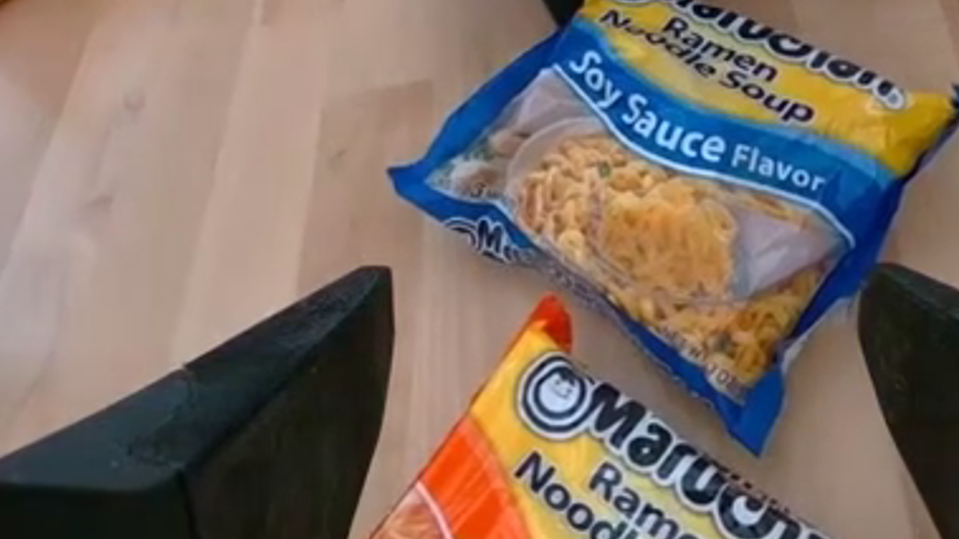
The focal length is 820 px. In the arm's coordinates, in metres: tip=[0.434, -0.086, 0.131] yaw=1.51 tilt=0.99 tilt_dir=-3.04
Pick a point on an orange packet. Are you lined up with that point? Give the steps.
Orange packet: at (679, 514)
Spot straight below the gripper: (710, 496)
Error right in the picture ≈ -0.007 m
Error up in the picture ≈ -0.003 m
Picture right, in the arm's axes = (cos(yaw), sin(yaw)) = (cos(1.51), sin(1.51)) = (0.061, 0.998)
Picture up, in the arm's axes = (-sin(yaw), cos(yaw)) = (-0.998, 0.061)
Move = error right · picture right + error up · picture up = -0.007 · (0.061, 0.998) + (-0.003) · (-0.998, 0.061) = (0.003, -0.007) m
Goal = tip + move = (0.434, -0.086) + (0.003, -0.007) = (0.437, -0.093) m
Distance to move = √(0.003² + (-0.007)²) = 0.008 m
Lined up (within 0.02 m)? 0.008 < 0.02, so yes
